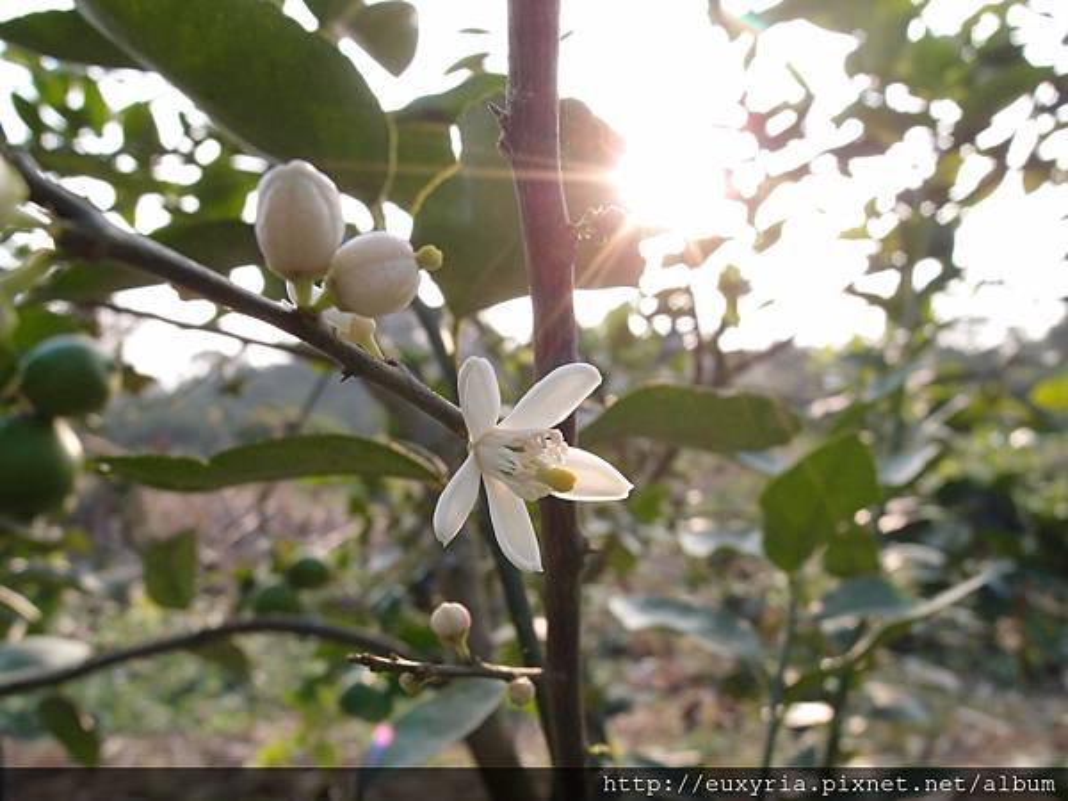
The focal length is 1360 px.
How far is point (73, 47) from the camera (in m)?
0.256
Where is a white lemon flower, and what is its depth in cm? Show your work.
Pixel: (522, 458)
Opposite edges: (497, 542), (559, 367)
Apparent size = sqrt((559 - 497)**2 + (542 - 367)**2) = 186 px
True size ~ 2.8 cm
Depth = focal length * true size / apparent size = 1360 * 2.8 / 186 = 20.5 cm
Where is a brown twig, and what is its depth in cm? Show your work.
Pixel: (442, 668)
Opposite edges: (349, 661), (540, 675)
Apparent size = sqrt((540 - 349)**2 + (675 - 661)**2) = 192 px
True size ~ 2.8 cm
Depth = focal length * true size / apparent size = 1360 * 2.8 / 192 = 19.8 cm
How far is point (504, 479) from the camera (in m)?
0.208
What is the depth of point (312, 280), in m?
0.179
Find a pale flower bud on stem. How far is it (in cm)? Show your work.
Pixel: (299, 225)
Opposite edges: (296, 162), (303, 305)
Apparent size = sqrt((303 - 296)**2 + (305 - 162)**2) = 143 px
True size ~ 1.9 cm
Depth = focal length * true size / apparent size = 1360 * 1.9 / 143 = 18.1 cm
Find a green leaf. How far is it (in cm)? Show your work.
Pixel: (276, 463)
Opposite edges: (102, 470), (436, 460)
Apparent size = sqrt((436 - 102)**2 + (470 - 460)**2) = 334 px
True size ~ 5.8 cm
Depth = focal length * true size / apparent size = 1360 * 5.8 / 334 = 23.6 cm
